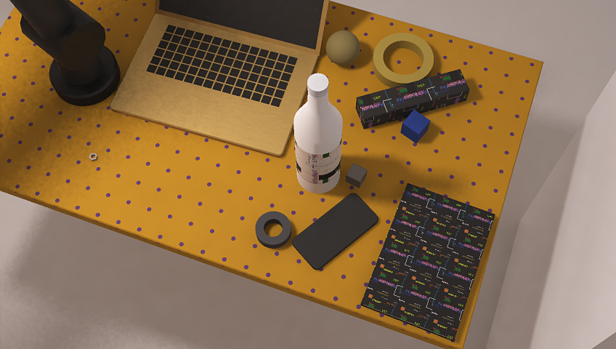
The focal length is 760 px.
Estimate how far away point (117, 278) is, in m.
2.029
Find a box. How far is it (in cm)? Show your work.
Position in the image: (412, 98)
Opposite edges: (357, 114), (466, 83)
Size in pixels = sqrt((466 - 357)**2 + (114 - 83)**2) = 113 px
True size ~ 20.6 cm
Distance = focal length * true size / size in pixels = 760 * 20.6 / 113 = 138.5 cm
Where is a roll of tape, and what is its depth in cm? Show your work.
Position in the image: (270, 219)
Opposite edges: (273, 211), (273, 248)
Size in pixels = 248 - 211 = 37 px
True size ~ 6.4 cm
Distance = focal length * true size / size in pixels = 760 * 6.4 / 37 = 131.5 cm
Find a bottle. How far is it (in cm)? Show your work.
Position in the image: (318, 139)
Opposite edges: (294, 133), (341, 133)
Size in pixels = 341 - 294 = 47 px
True size ~ 7.2 cm
Distance = focal length * true size / size in pixels = 760 * 7.2 / 47 = 116.4 cm
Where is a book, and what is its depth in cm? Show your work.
Position in the image: (428, 262)
Opposite edges: (406, 323), (451, 198)
Size in pixels = sqrt((451 - 406)**2 + (323 - 198)**2) = 133 px
True size ~ 23.2 cm
Distance = focal length * true size / size in pixels = 760 * 23.2 / 133 = 132.6 cm
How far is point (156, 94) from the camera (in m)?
1.407
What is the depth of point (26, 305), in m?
2.001
